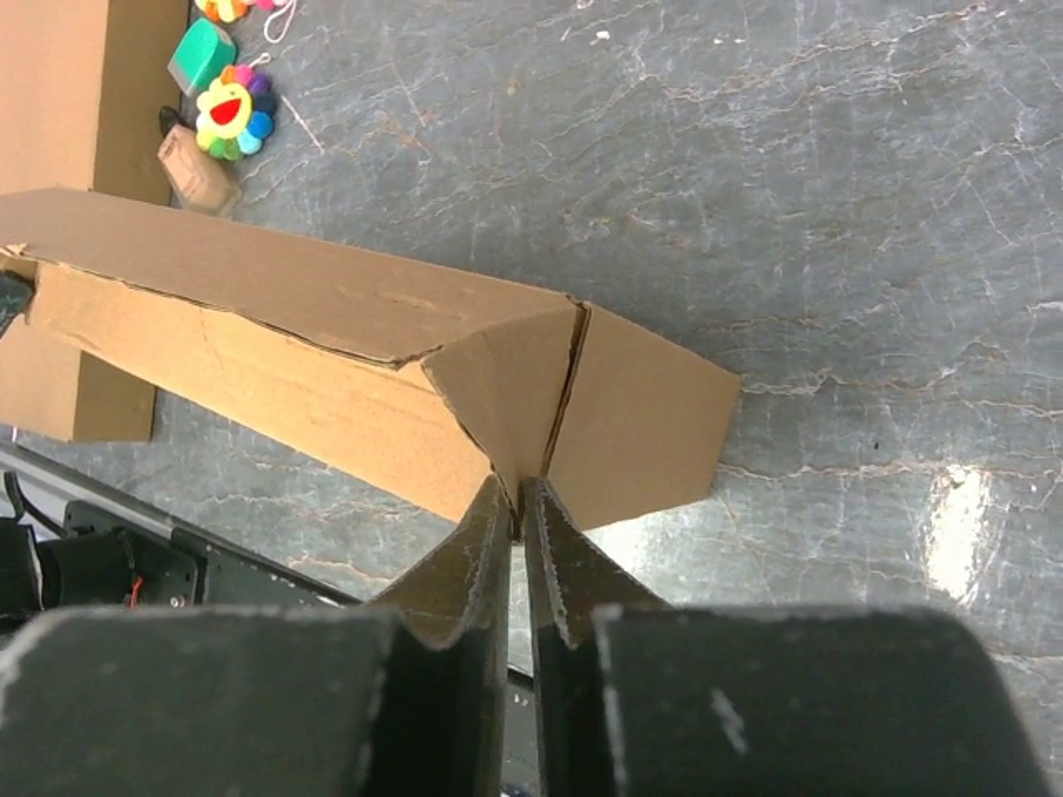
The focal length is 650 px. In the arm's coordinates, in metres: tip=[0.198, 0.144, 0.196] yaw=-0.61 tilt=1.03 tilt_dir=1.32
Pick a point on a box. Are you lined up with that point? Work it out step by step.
Box: at (338, 341)
Where the gripper would land if lowered vertically: (606, 479)
Error right in the picture: about -0.025 m
Error up in the picture: about 0.032 m
Picture right, in the arm's axes = (cos(yaw), sin(yaw)) = (cos(-0.61), sin(-0.61)) = (0.820, -0.573)
Picture up, in the arm's axes = (-sin(yaw), cos(yaw)) = (0.573, 0.820)
Move = error right * picture right + error up * picture up = -0.025 * (0.820, -0.573) + 0.032 * (0.573, 0.820) = (-0.002, 0.041) m
Target = tip + move = (0.198, 0.144) + (-0.002, 0.041) = (0.196, 0.185) m
Distance to move = sqrt((-0.002)^2 + 0.041^2) = 0.041 m
Lined up (within 0.02 m)? 0.041 >= 0.02, so no
